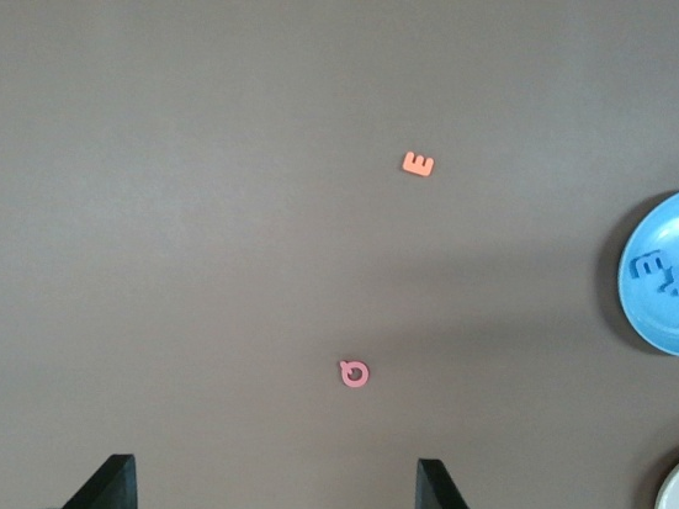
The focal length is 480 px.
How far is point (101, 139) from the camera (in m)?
0.556
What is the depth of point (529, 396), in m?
0.592
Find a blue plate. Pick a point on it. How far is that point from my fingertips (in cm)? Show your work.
Where the fingertips would meet: at (277, 481), depth ≈ 16.4 cm
Blue plate: at (657, 270), depth ≈ 55.6 cm
Ahead = object depth - fingertip depth = 55.6 - 16.4 = 39.2 cm
Right of the fingertips ≈ 42.2 cm
Down from the fingertips ≈ -9.8 cm
Straight-line distance = √(ahead² + right² + down²) = √(39.2² + 42.2² + (-9.8)²) = 58.4 cm
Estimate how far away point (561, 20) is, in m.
0.525
